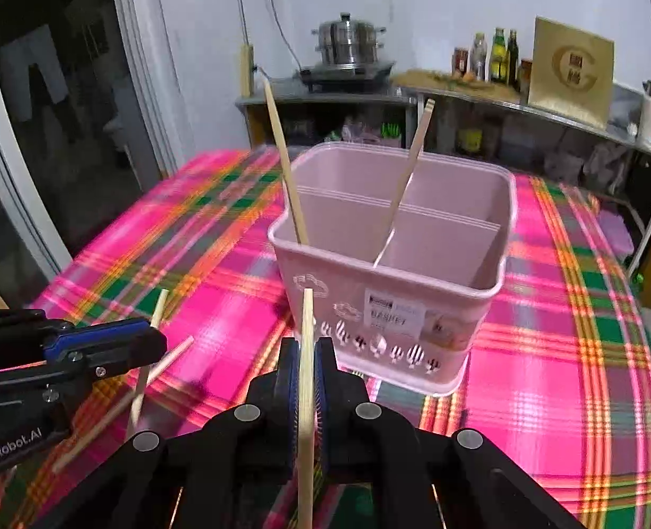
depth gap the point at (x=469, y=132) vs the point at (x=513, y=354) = 38.5 in
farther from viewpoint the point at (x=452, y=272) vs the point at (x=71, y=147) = the point at (x=71, y=147)
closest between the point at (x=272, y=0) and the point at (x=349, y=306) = the point at (x=349, y=306)
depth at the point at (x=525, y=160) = 45.8 in
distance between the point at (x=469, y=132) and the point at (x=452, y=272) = 50.2 in
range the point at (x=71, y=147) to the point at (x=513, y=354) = 118.6 in
